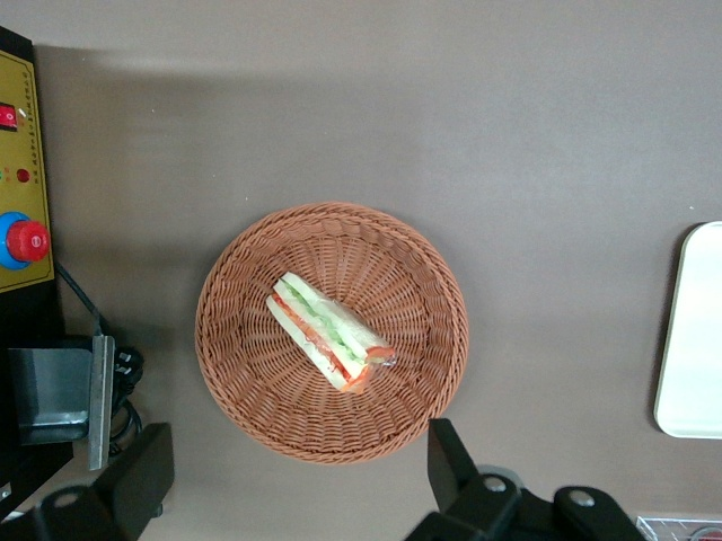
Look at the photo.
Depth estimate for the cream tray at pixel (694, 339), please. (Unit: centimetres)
52.0 centimetres.
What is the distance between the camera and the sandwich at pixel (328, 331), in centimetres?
42.4 centimetres.
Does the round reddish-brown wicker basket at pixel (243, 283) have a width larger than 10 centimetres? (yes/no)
Yes.
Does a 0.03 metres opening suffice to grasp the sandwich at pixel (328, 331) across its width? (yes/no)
No.
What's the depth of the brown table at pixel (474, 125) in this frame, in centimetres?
48.6 centimetres.
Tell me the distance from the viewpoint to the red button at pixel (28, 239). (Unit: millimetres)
441 millimetres.
